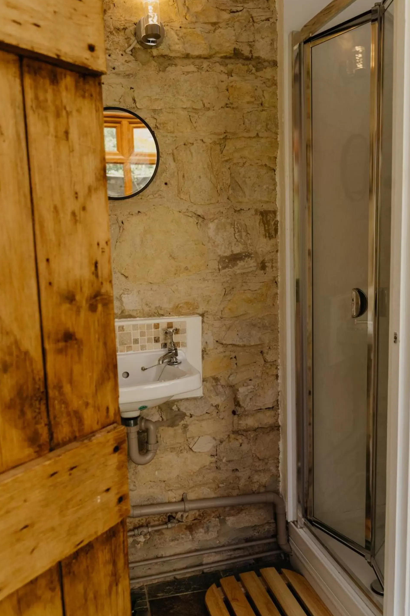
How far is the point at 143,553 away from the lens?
2028 millimetres

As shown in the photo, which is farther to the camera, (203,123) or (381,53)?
(203,123)

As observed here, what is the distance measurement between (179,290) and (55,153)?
3.92ft

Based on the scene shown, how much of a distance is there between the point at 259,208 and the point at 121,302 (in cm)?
70

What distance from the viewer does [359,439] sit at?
1786mm

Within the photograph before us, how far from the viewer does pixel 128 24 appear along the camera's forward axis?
1800mm

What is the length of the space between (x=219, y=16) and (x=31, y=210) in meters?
1.54

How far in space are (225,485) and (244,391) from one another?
0.42 metres

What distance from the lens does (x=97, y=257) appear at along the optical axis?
34.6 inches

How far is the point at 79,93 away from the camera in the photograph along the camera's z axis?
0.83m

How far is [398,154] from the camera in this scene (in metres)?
1.15

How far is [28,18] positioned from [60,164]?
213mm

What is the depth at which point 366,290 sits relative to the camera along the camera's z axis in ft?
5.61

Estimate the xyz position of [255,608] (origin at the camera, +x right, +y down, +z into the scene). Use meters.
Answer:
(0.19, 1.13, 1.82)

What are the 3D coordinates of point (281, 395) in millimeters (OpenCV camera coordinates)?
(337, 384, 2126)

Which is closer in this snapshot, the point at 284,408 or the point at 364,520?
the point at 364,520

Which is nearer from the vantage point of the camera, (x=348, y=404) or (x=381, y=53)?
(x=381, y=53)

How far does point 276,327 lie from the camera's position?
210cm

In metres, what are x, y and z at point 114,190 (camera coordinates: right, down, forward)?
(-0.34, -0.44, 1.83)

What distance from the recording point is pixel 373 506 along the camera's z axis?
1708 mm

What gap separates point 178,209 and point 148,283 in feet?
1.04
